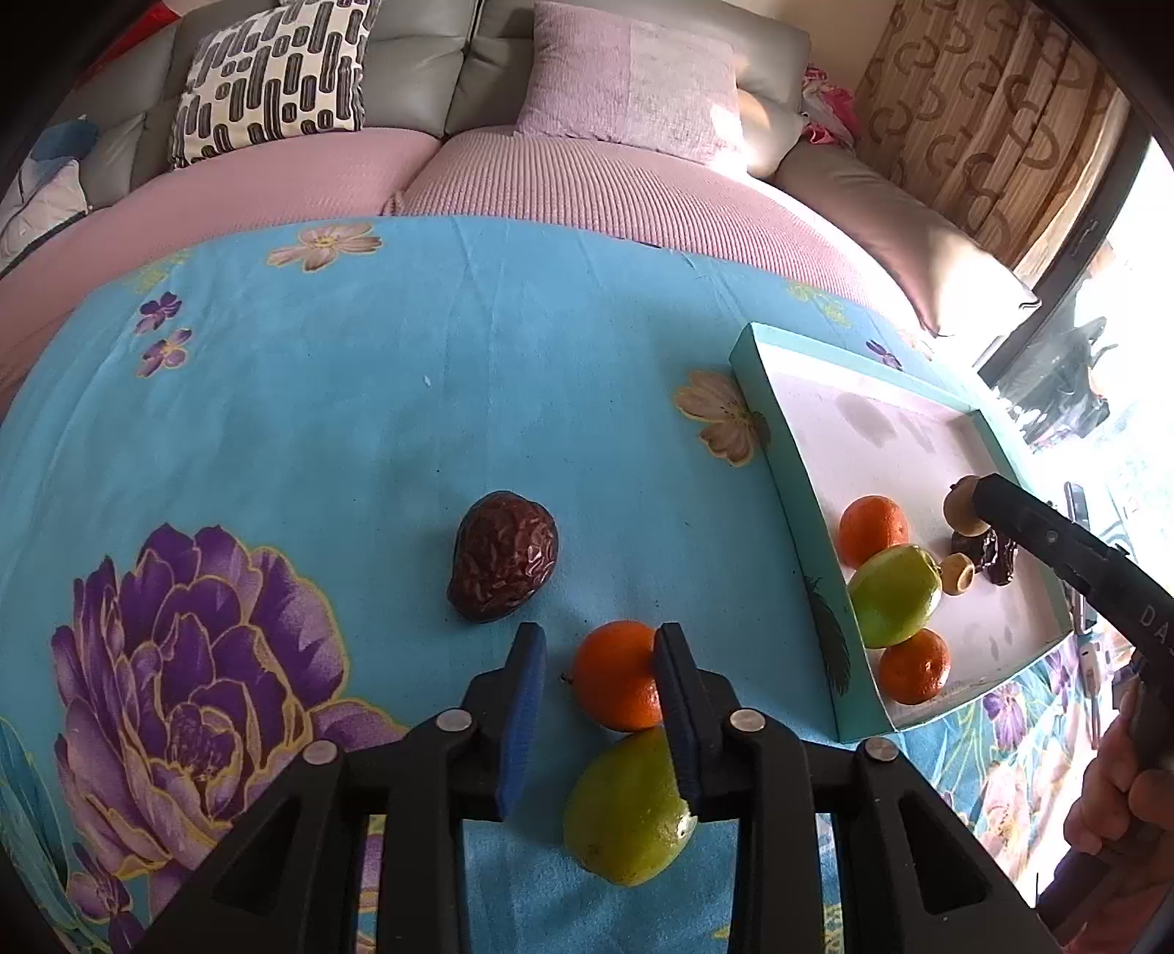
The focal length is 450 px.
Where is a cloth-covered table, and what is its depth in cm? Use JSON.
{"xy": [366, 382], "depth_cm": 19.0}
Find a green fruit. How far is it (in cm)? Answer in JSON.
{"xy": [628, 807], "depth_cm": 10.2}
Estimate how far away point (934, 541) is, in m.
0.232
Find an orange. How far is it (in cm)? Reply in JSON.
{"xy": [616, 674], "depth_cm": 12.0}
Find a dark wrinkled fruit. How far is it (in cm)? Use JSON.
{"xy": [503, 567], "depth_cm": 13.7}
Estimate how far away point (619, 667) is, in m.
0.120
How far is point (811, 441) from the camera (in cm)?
24.3
